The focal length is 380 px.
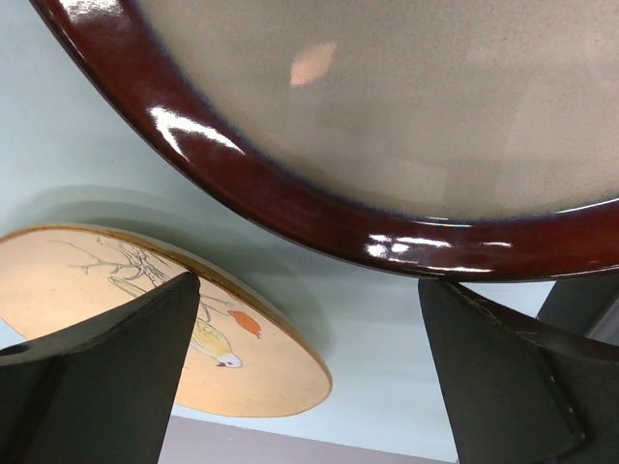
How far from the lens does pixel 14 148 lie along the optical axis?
15.4cm

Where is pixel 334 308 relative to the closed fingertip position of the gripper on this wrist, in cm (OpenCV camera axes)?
(1.3, 2.1, 4.8)

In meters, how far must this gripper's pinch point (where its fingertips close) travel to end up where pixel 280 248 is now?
0.03

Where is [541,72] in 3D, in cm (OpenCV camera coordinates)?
(5.3, -3.8, 8.7)

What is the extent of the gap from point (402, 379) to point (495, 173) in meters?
0.18

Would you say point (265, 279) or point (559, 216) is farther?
point (265, 279)

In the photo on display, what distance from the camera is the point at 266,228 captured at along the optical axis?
0.12 meters

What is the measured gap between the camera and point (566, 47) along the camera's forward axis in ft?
0.28

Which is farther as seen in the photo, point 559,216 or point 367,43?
point 559,216

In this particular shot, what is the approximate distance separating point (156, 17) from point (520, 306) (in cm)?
17.3

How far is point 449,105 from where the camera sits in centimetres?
9.7

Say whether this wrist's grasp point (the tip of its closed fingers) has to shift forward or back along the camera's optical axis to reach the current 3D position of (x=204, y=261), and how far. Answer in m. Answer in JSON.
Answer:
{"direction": "forward", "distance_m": 0.023}

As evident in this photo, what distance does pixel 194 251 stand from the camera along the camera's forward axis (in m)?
0.18

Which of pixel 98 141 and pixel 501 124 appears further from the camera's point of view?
pixel 98 141

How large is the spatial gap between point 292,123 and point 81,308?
183 mm

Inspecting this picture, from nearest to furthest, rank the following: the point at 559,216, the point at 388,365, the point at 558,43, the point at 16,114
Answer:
1. the point at 558,43
2. the point at 559,216
3. the point at 16,114
4. the point at 388,365

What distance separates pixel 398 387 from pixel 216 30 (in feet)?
0.79

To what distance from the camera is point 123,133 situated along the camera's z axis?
138 millimetres

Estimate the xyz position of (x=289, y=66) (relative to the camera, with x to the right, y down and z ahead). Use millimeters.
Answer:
(-6, -43, 97)

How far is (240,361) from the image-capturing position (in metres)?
0.23

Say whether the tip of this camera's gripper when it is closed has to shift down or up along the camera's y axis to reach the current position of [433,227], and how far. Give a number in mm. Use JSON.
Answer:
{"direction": "up", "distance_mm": 20}

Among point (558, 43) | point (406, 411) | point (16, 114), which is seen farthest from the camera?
point (406, 411)

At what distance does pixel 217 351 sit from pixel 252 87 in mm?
170

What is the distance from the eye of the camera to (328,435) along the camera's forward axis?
1.232ft

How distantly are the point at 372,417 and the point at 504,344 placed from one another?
10.31 inches

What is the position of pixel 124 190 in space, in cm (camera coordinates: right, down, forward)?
(-8.1, -1.9, 16.1)

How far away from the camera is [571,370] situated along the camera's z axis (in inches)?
2.42
